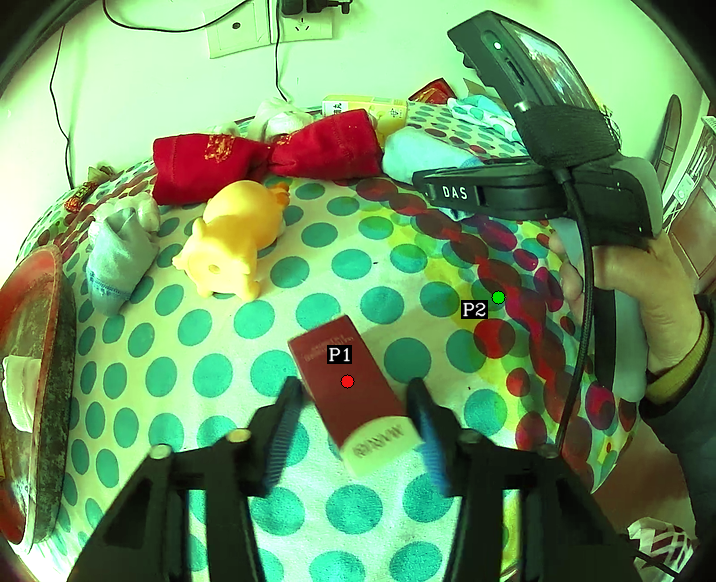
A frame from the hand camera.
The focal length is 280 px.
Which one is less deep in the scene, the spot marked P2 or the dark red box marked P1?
the dark red box marked P1
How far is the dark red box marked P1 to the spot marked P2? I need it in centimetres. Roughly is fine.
11 centimeters
